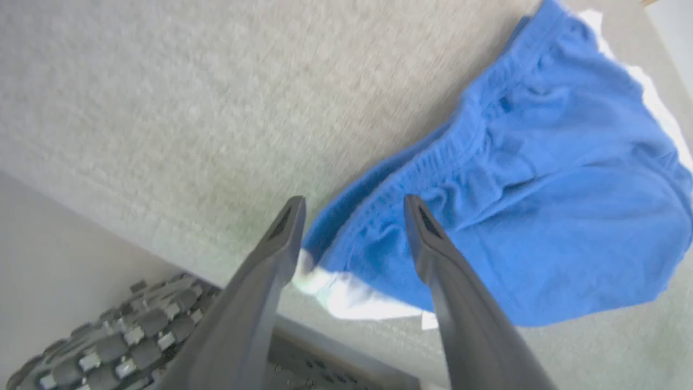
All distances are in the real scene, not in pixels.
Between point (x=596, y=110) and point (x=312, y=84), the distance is 17.4 cm.
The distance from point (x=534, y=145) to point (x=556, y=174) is 2.2 cm.
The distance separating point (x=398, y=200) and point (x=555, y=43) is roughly 13.7 cm.
